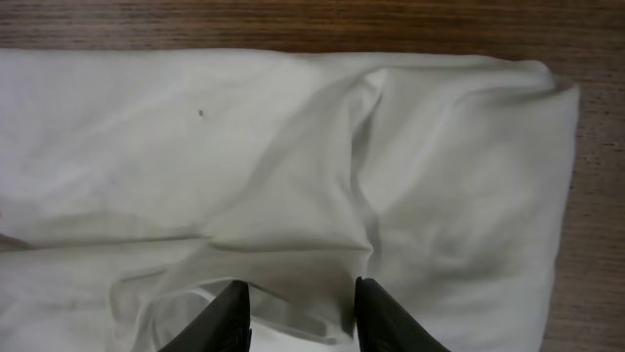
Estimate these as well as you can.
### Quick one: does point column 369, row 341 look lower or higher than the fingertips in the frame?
Lower.

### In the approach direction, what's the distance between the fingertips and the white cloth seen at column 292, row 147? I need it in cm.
4.8 centimetres.

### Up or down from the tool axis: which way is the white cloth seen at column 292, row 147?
Up.

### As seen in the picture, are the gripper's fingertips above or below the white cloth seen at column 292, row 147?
Below.

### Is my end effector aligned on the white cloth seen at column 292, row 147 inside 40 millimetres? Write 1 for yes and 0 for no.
1

